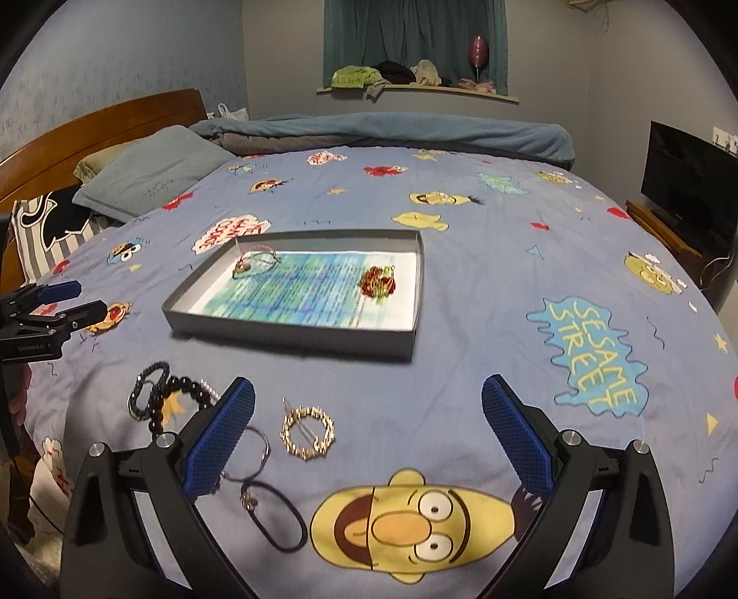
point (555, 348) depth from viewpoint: 233 mm
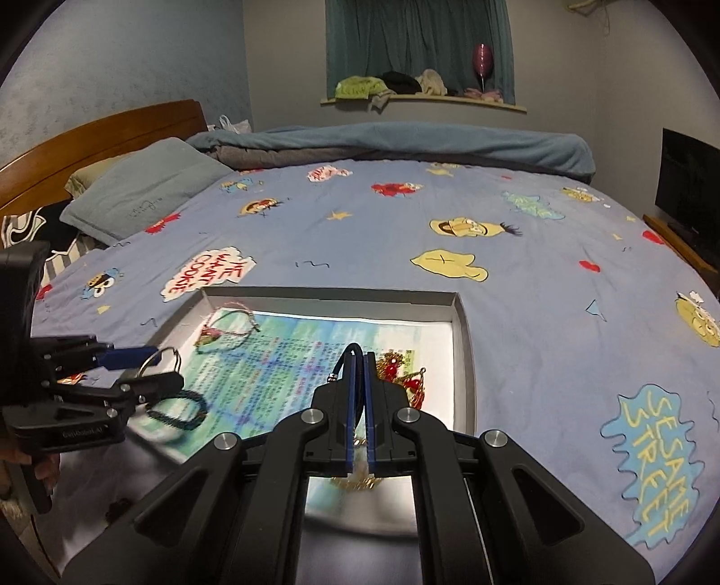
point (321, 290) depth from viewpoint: 265 mm
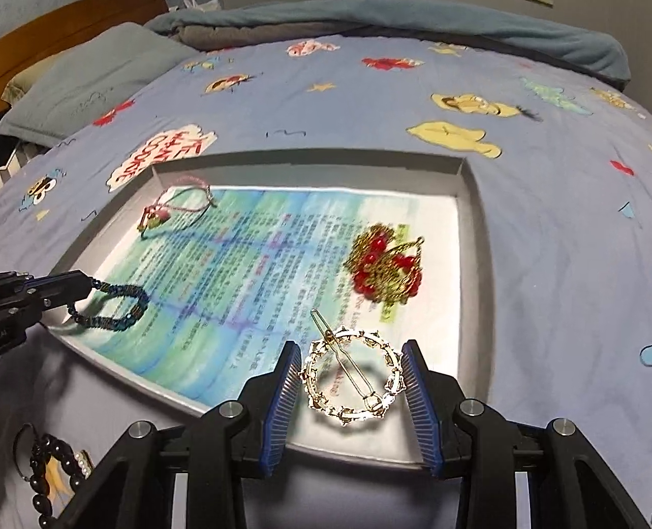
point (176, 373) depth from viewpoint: 151 mm
